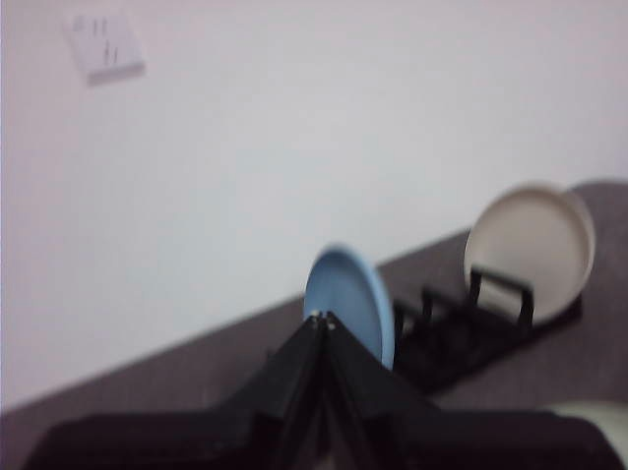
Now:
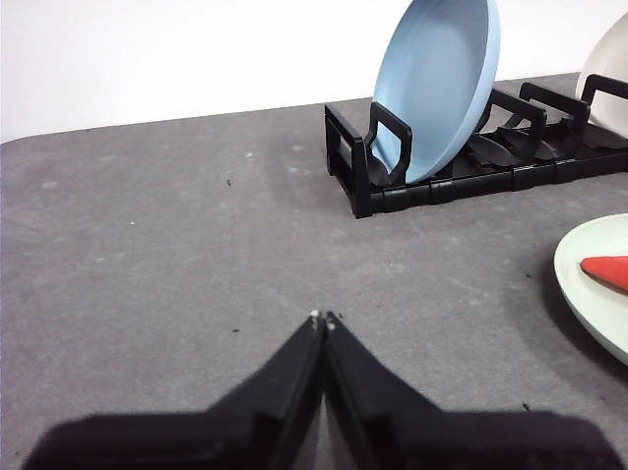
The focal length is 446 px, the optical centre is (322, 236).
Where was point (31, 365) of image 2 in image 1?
out of view
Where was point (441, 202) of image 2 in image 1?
hidden
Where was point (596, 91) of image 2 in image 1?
[480, 282]
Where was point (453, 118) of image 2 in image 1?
hidden
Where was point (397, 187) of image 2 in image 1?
hidden
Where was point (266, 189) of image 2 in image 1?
hidden
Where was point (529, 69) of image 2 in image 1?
[426, 238]
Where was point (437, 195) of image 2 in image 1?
hidden
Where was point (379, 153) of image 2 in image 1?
hidden
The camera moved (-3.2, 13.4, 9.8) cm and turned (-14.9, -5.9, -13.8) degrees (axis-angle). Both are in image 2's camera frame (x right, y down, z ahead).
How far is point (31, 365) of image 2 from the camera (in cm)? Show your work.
Match in image 1: out of view, so can't triangulate
Depth ≈ 29.3 cm
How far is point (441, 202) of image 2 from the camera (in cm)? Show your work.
Match in image 1: hidden, so can't triangulate
Depth ≈ 44.5 cm
